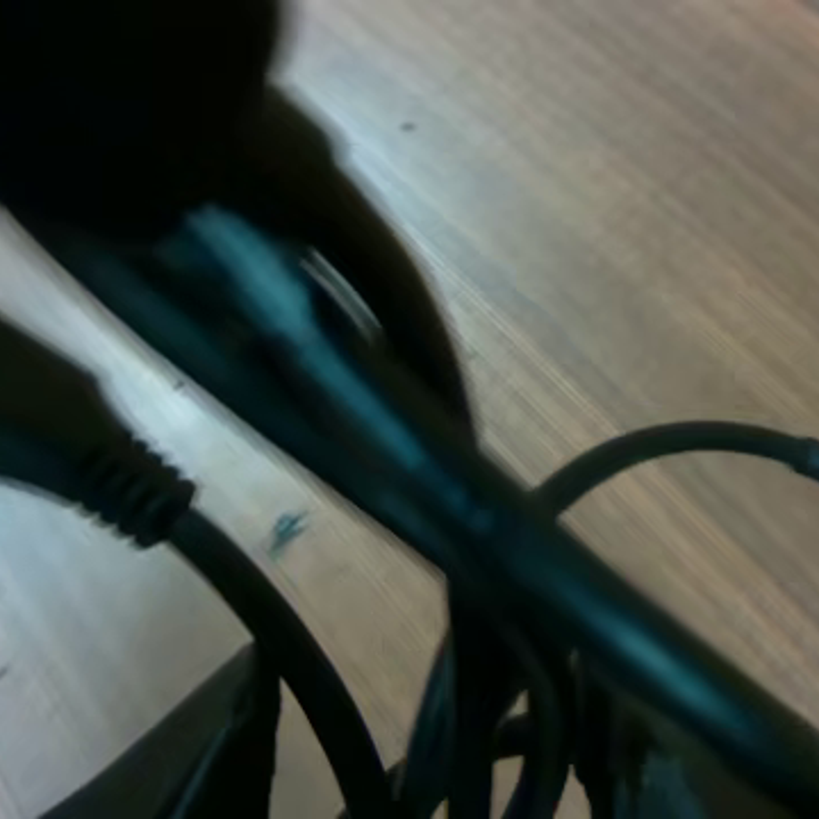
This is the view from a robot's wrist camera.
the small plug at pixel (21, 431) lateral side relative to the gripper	Left.
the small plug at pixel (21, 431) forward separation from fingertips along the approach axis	0.2 in.
